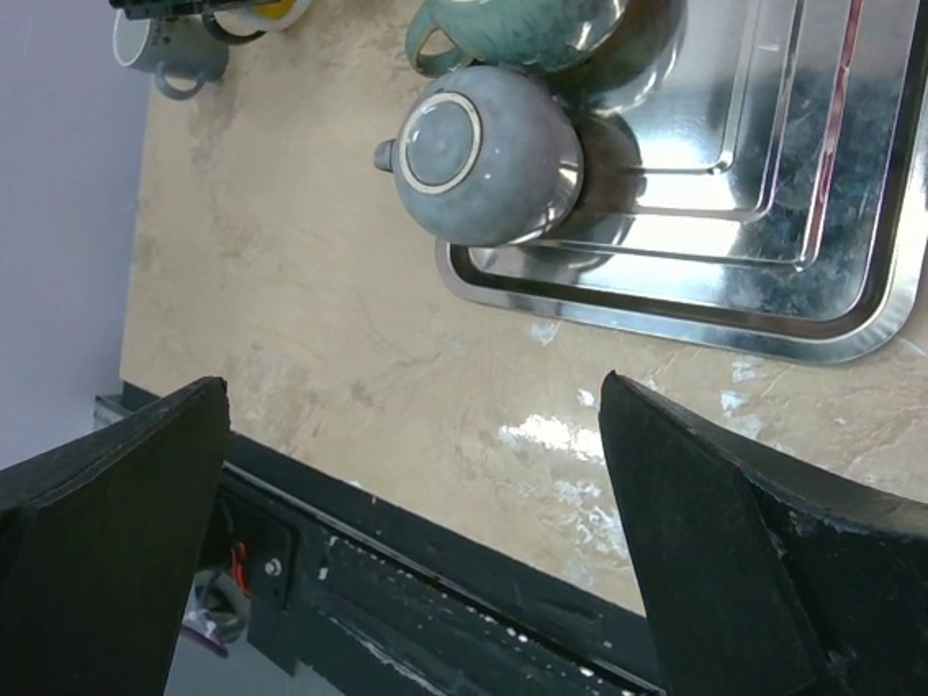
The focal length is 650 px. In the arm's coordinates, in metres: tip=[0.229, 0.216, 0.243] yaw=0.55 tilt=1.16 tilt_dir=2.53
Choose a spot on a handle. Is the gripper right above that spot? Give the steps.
Handle: at (424, 23)
Going straight down, the gripper lands at: (726, 391)
Error right in the image ≈ -0.127 m
Error up in the image ≈ 0.209 m
Image right, in the arm's axes = (cos(yaw), sin(yaw)) = (cos(0.55), sin(0.55)) = (0.853, 0.523)
Image up, in the arm's axes = (-sin(yaw), cos(yaw)) = (-0.523, 0.853)
Move = error right · image right + error up · image up = -0.127 · (0.853, 0.523) + 0.209 · (-0.523, 0.853) = (-0.218, 0.112) m
Goal = tip + move = (0.229, 0.216) + (-0.218, 0.112) = (0.011, 0.328) m
Distance to move = √((-0.218)² + 0.112²) = 0.245 m
Lined up (within 0.02 m)? 0.245 ≥ 0.02, so no
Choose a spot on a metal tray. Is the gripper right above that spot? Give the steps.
Metal tray: at (752, 213)
Going straight down, the gripper lands at: (726, 391)
Error right in the image ≈ 0.018 m
Error up in the image ≈ 0.086 m
Image right, in the arm's axes = (cos(yaw), sin(yaw)) = (cos(0.55), sin(0.55)) = (0.853, 0.523)
Image up, in the arm's axes = (-sin(yaw), cos(yaw)) = (-0.523, 0.853)
Move = error right · image right + error up · image up = 0.018 · (0.853, 0.523) + 0.086 · (-0.523, 0.853) = (-0.030, 0.083) m
Goal = tip + move = (0.229, 0.216) + (-0.030, 0.083) = (0.199, 0.299) m
Distance to move = √((-0.030)² + 0.083²) = 0.088 m
Lined up (within 0.02 m)? 0.088 ≥ 0.02, so no
